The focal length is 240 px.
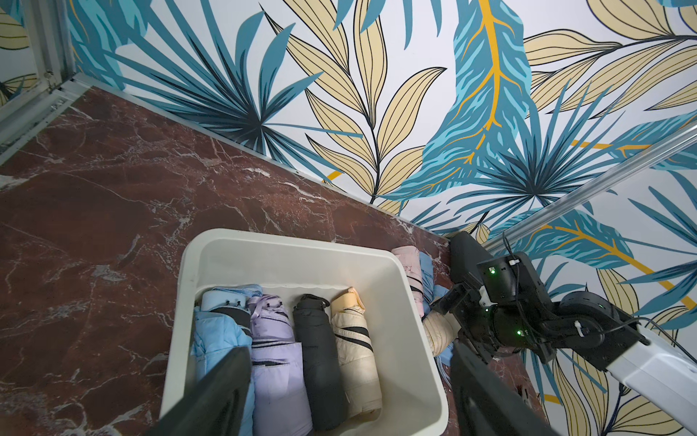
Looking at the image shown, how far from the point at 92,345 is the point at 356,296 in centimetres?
33.4

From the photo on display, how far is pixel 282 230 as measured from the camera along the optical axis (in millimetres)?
475

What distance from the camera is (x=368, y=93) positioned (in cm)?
49.8

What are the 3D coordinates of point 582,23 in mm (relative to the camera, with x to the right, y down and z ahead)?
(424, -327, 440)

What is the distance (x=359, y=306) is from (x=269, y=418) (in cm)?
18.9

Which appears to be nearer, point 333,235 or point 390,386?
point 390,386

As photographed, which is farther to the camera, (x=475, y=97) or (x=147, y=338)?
(x=475, y=97)

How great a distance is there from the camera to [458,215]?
2.659 feet

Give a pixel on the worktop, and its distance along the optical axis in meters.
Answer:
(94,196), 0.328 meters

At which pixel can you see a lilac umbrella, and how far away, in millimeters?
(275, 362), 300 millimeters

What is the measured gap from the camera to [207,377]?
7.5 centimetres

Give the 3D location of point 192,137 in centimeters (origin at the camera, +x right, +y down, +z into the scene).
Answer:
(-29.8, -14.3, 46.8)

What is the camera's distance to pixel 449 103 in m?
0.53

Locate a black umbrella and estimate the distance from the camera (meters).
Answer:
(321, 358), 0.340 meters

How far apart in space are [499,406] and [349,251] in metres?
0.28

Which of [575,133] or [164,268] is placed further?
[575,133]

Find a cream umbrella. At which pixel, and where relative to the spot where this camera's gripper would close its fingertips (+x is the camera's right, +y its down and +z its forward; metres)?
[354,347], offset (0.010, 0.134, 0.273)

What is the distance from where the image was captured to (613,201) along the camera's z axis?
2.273ft

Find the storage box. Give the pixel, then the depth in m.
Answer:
(294, 260), 0.320 m

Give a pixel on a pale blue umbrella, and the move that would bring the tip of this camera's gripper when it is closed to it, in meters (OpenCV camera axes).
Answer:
(222, 336), offset (-0.141, 0.075, 0.178)

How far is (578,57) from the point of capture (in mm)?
480

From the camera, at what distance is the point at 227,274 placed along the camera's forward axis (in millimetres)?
309

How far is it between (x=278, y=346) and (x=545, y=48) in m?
0.67
